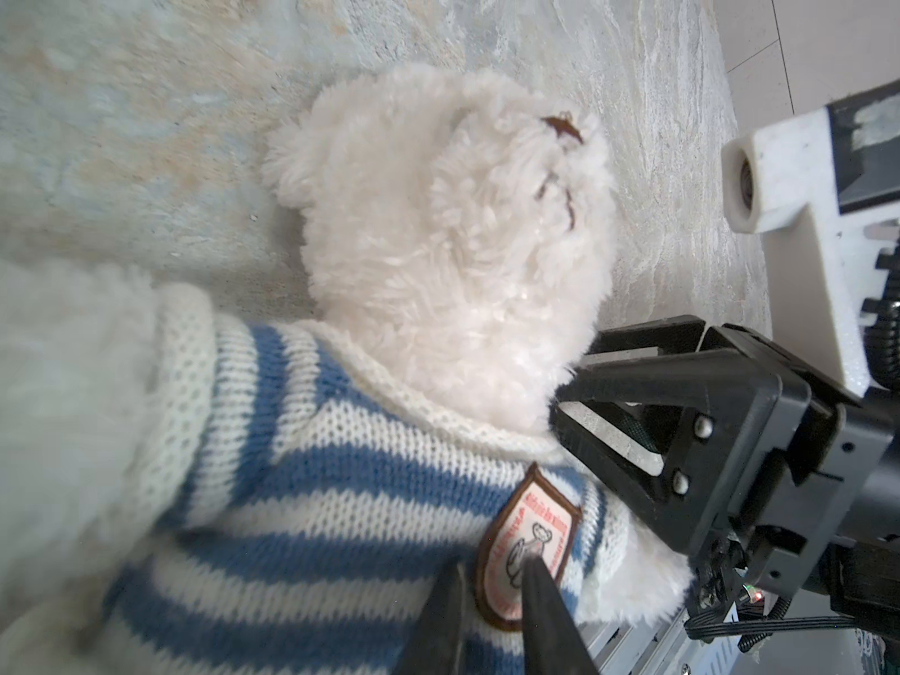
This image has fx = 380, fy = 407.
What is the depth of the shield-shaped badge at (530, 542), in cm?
10.3
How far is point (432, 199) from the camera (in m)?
0.099
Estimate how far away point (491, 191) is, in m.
0.093
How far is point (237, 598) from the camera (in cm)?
8.0
